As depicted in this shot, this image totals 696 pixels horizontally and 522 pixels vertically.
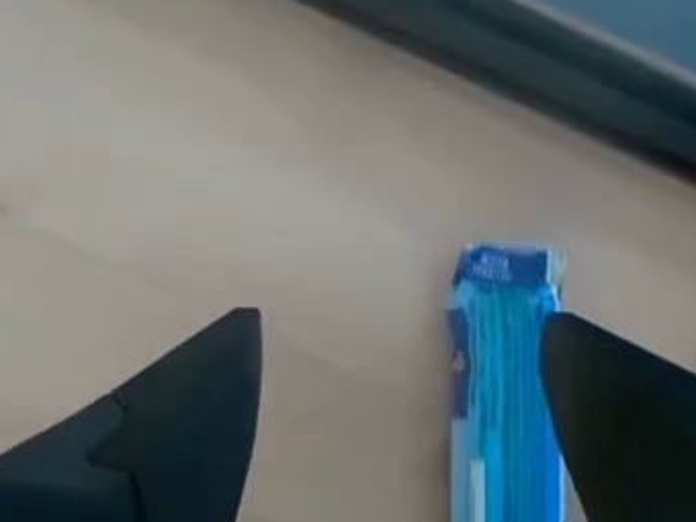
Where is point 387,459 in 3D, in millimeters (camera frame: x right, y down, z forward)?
(11, 57, 192)

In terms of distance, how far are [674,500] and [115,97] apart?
0.18 m

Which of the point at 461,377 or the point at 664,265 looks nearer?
the point at 461,377

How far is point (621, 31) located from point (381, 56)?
82mm

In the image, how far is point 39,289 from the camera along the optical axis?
7.50 inches

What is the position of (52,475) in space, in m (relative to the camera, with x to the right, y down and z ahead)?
(-0.027, 0.020, 0.061)

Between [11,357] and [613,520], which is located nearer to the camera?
[613,520]

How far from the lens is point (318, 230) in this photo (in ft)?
0.66

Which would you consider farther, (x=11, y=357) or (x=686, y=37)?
(x=686, y=37)

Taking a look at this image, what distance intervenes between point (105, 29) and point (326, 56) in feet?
0.23

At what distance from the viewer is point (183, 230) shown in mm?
196

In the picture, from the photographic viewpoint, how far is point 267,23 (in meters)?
0.21

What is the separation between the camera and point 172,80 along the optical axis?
0.20m

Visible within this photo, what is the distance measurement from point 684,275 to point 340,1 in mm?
135

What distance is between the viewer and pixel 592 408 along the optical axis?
8.9 cm

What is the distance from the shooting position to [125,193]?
0.20 metres

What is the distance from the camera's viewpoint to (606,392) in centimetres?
8.5

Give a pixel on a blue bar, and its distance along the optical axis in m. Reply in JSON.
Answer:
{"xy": [498, 418], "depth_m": 0.176}
